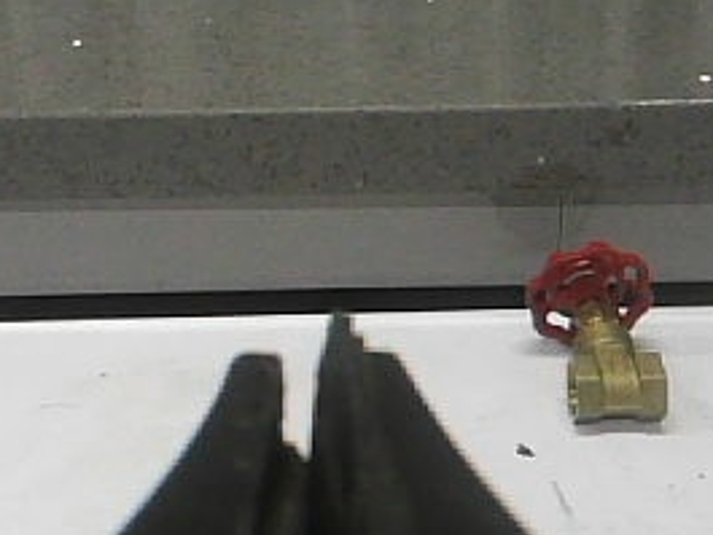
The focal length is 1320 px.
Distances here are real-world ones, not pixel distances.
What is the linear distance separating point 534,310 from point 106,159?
0.623 ft

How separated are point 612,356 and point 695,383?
51 mm

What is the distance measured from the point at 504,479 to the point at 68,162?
0.744ft

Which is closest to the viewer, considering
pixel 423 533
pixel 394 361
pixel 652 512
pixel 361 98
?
pixel 423 533

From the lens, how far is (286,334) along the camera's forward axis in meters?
0.565

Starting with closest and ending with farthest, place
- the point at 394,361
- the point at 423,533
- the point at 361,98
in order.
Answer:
the point at 423,533, the point at 394,361, the point at 361,98

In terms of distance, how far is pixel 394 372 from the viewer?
11.5cm

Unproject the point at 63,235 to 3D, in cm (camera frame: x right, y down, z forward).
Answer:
(-12.8, -1.4, 57.4)

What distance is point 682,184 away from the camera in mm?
567

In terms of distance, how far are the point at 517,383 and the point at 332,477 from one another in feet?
1.394

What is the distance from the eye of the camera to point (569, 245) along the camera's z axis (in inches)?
22.96

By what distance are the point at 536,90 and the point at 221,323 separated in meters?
0.170

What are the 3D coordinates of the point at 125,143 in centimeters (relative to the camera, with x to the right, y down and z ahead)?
(-9.8, -5.2, 55.3)

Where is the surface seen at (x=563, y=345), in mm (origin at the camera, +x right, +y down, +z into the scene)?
(86, 32, 558)

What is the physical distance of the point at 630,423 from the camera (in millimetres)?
502

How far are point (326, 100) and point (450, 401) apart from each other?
0.456ft

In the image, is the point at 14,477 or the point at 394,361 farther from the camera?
the point at 14,477

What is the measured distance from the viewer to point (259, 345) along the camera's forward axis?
1.832 ft

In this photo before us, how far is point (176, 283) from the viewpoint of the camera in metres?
0.587

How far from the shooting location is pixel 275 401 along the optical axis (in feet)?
0.379

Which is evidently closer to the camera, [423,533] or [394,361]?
[423,533]

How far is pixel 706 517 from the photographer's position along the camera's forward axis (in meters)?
0.451
